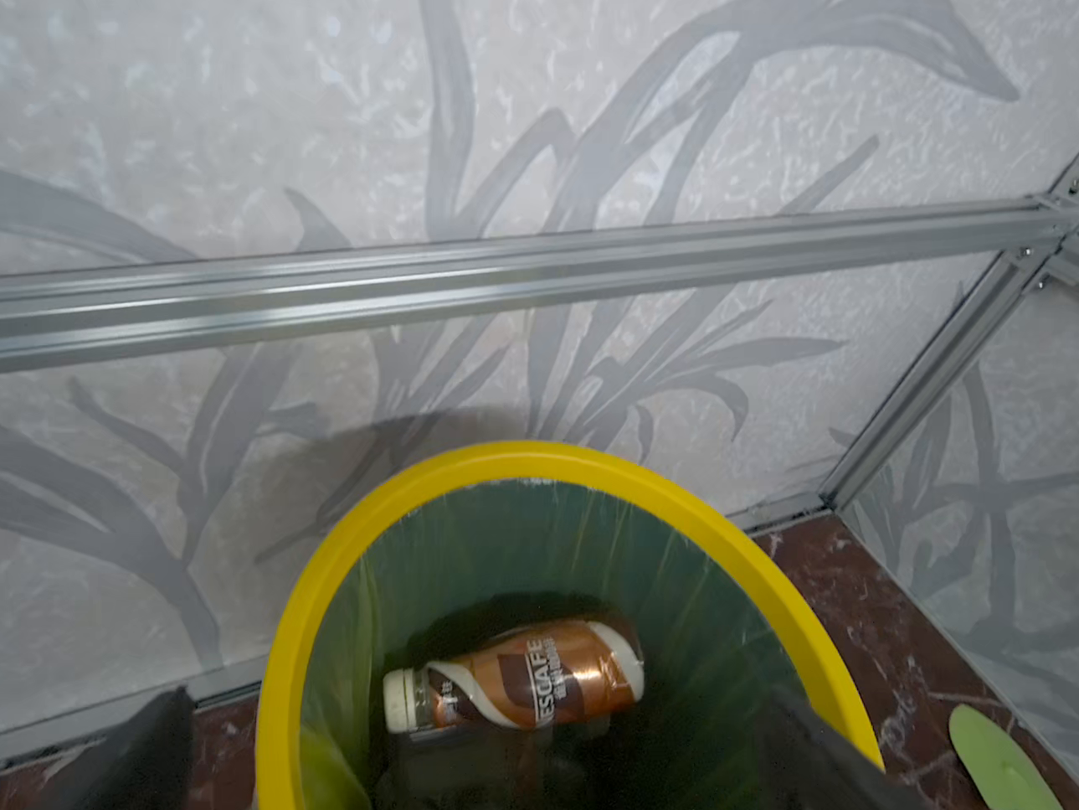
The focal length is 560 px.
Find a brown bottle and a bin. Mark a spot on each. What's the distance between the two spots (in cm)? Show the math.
Brown bottle: pixel (557, 672), depth ≈ 34.0 cm
Bin: pixel (501, 518), depth ≈ 36.3 cm
Difference in the image plane ≈ 8.8 cm
Depth difference = 36.3 − 34.0 = 2.3 cm
Straight-line distance = √(difference in the image plane² + depth difference²) = √(8.8² + 2.3²) = 9.1 cm
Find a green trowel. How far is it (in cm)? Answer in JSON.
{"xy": [1014, 791], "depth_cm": 52.2}
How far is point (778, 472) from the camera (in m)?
0.734
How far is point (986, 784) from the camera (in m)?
0.528
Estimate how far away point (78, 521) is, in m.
0.380
